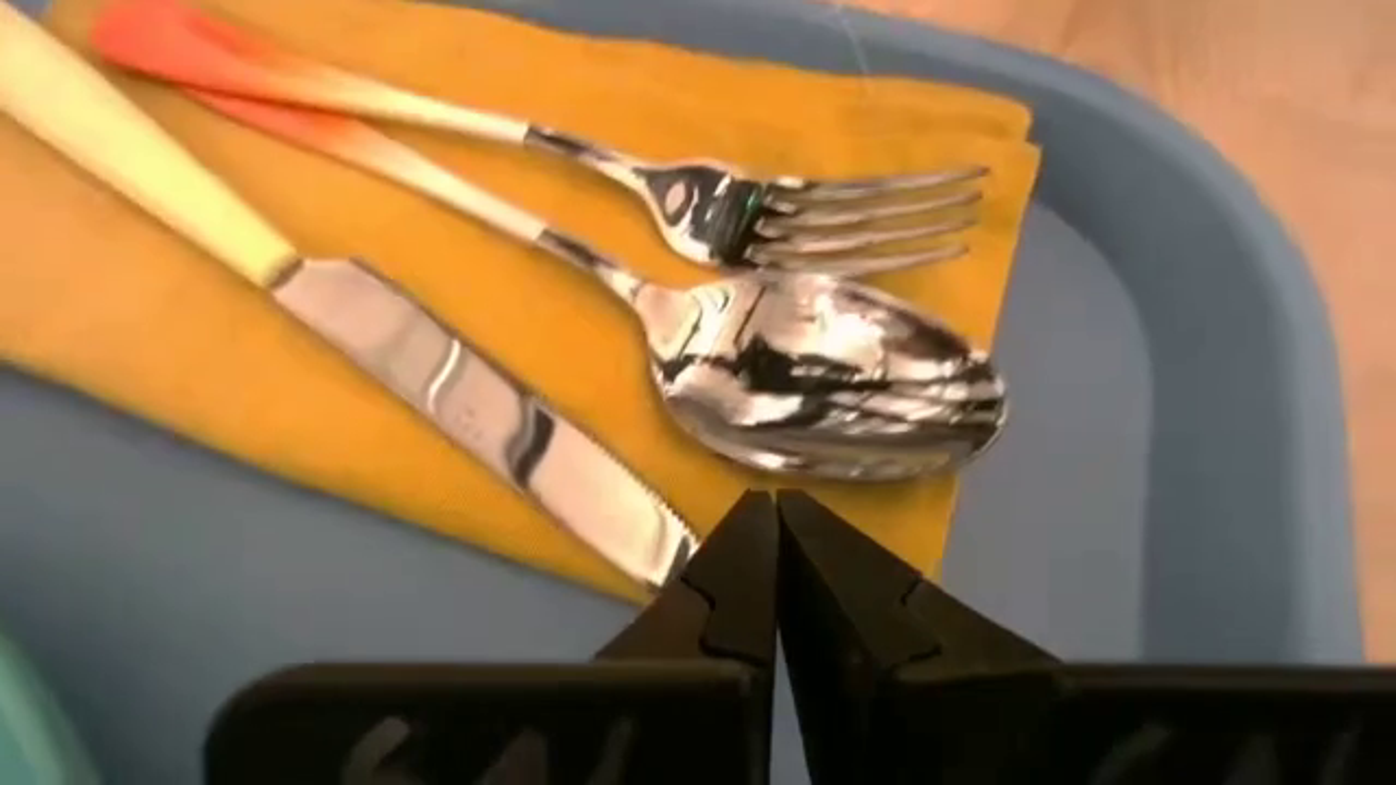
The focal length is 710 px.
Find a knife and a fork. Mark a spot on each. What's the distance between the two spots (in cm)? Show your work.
Knife: at (59, 99), depth ≈ 14.2 cm
Fork: at (845, 227), depth ≈ 13.6 cm
Offset across the image ≈ 16.1 cm
Depth offset = 14.2 − 13.6 = 0.6 cm
Distance = √(offset across the image² + depth offset²) = √(16.1² + 0.6²) = 16.1 cm
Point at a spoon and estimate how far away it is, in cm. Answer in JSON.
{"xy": [821, 382], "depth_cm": 11.8}
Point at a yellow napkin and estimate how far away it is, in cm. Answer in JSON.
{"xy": [134, 323], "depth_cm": 13.0}
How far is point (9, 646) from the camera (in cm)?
11.5
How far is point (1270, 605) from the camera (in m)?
0.108
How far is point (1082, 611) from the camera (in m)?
0.125
